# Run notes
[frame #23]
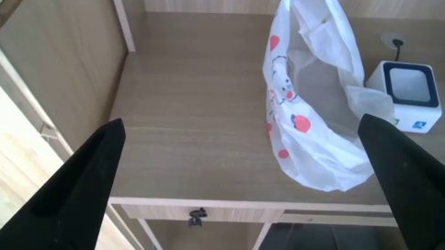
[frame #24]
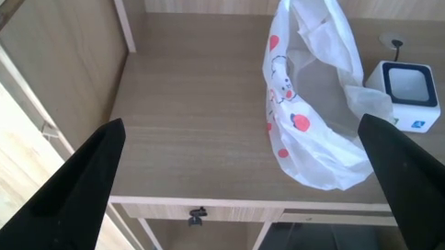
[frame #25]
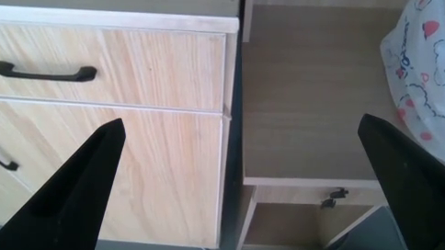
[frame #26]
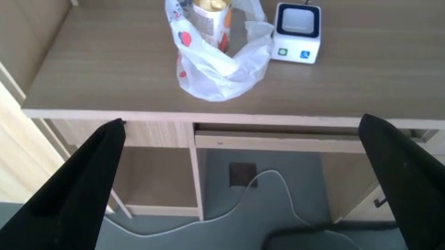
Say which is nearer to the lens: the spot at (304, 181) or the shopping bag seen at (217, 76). Closer: the shopping bag seen at (217, 76)
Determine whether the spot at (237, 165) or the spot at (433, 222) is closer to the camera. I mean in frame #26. That would be the spot at (433, 222).
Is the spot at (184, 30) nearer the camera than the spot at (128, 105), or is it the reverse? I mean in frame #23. The spot at (128, 105), by the look of it.
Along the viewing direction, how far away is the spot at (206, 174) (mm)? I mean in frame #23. I'd say 487 millimeters.
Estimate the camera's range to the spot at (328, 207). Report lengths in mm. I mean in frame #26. The depth is 1193 millimeters.
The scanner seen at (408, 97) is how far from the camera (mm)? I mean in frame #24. It's about 530 millimeters away.
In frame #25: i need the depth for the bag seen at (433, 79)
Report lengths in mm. That's 473 millimeters.
